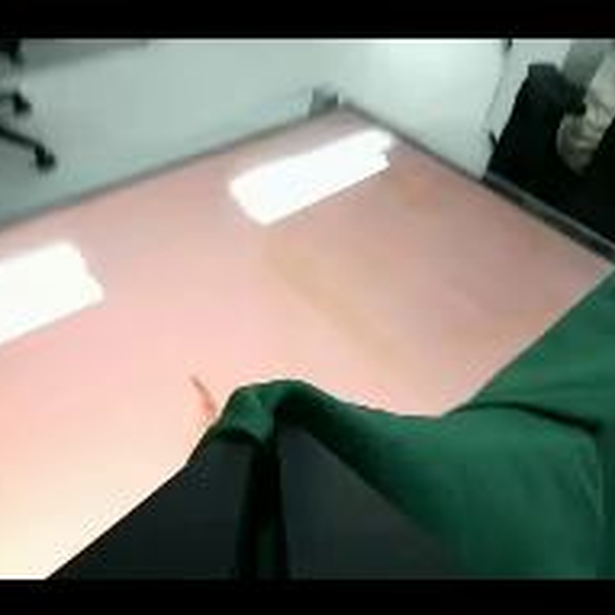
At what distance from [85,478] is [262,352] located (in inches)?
10.93

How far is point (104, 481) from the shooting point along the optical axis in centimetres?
80.5

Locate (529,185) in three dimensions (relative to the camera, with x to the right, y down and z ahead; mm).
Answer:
(563, -311, 2005)

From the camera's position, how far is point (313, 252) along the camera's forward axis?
1.141 m

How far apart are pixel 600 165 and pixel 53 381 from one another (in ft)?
4.480

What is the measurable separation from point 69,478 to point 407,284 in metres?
0.548

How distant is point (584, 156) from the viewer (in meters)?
1.826

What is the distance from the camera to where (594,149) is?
70.77 inches

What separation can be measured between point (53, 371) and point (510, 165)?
59.13 inches

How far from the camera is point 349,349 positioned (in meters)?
1.005

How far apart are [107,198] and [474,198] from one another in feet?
1.964

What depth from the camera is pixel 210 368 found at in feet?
3.094

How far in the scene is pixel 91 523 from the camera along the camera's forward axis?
2.518 ft

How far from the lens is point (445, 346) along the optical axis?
1.042 metres

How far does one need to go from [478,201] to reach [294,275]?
15.26 inches

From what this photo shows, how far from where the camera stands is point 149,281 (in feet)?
3.414

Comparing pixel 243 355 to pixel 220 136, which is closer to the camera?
pixel 243 355

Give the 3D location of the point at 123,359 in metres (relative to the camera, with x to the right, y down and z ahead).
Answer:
(-0.224, 0.063, 0.933)

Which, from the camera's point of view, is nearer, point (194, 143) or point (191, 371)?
point (191, 371)

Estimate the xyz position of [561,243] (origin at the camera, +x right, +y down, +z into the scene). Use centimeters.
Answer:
(40.1, -10.2, 124.8)
